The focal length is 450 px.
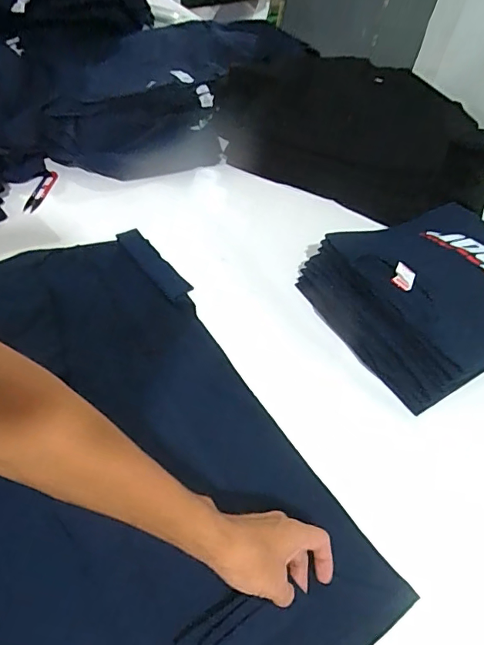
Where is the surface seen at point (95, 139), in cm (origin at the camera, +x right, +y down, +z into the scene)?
(-29.7, -37.2, 91.9)

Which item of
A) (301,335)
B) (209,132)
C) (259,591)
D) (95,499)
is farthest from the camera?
(209,132)

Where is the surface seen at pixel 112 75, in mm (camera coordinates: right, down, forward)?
(-337, -642, 1173)

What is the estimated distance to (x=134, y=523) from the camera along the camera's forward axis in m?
0.379

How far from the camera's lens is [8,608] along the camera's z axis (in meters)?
0.454

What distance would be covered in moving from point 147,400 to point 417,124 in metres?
0.747

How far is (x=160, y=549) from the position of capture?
49.0cm

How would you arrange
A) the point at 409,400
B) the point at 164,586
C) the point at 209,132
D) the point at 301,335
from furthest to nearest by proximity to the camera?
the point at 209,132, the point at 301,335, the point at 409,400, the point at 164,586

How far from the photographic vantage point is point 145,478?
14.58 inches

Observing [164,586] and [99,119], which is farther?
[99,119]

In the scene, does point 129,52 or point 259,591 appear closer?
point 259,591

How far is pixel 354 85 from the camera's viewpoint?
37.89 inches

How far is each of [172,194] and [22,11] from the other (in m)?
0.581

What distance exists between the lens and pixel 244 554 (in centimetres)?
39.6

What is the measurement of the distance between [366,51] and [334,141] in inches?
10.15

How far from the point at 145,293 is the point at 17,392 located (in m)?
0.406

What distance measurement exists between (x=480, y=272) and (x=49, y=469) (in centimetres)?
64.9

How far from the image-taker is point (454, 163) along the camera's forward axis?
91.6cm

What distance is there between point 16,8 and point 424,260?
1.047 m

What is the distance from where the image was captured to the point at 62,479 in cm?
33.8

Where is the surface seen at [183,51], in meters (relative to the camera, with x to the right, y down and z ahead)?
(-0.146, -0.681, 1.137)

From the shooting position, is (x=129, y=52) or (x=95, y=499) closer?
(x=95, y=499)

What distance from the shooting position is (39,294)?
70.6 cm
